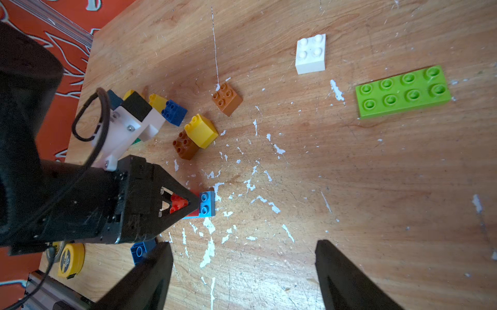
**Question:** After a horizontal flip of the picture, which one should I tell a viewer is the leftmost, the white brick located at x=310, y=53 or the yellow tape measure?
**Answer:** the white brick

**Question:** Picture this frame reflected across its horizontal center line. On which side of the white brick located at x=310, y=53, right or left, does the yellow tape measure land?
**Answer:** left

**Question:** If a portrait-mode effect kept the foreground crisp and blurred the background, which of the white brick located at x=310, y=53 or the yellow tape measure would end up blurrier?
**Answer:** the yellow tape measure

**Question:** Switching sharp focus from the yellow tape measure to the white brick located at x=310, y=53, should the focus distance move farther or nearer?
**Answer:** nearer

